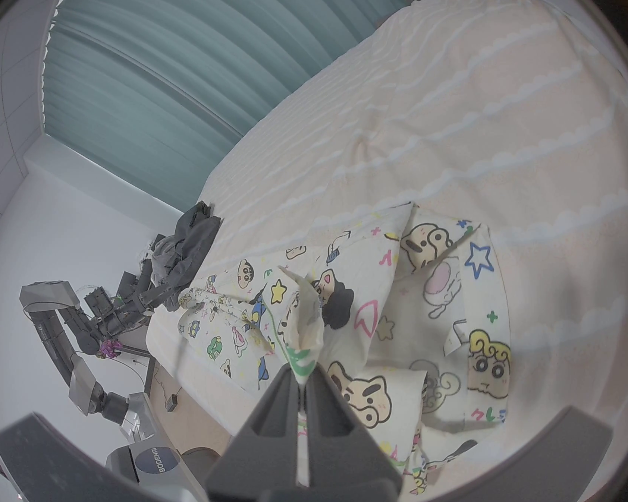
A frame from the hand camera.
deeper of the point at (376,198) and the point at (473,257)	the point at (376,198)
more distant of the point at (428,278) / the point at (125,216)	the point at (125,216)
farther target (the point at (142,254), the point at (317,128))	the point at (142,254)
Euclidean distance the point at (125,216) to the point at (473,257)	123 inches
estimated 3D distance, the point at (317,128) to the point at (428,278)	17 inches
